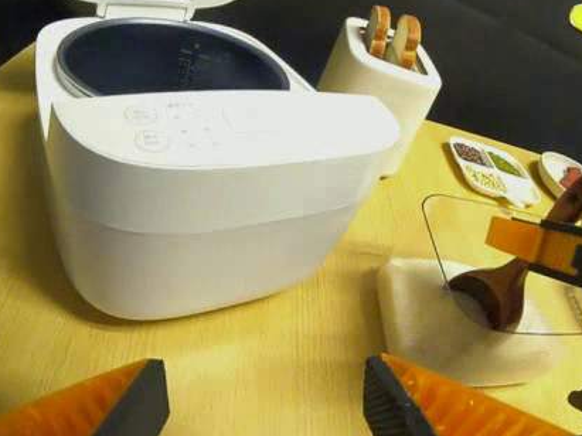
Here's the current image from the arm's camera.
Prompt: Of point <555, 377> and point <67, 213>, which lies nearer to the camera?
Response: point <67, 213>

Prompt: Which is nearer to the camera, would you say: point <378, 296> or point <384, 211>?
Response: point <378, 296>

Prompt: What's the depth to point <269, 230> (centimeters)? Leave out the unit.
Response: 27.6

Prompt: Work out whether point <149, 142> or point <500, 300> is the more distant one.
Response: point <500, 300>

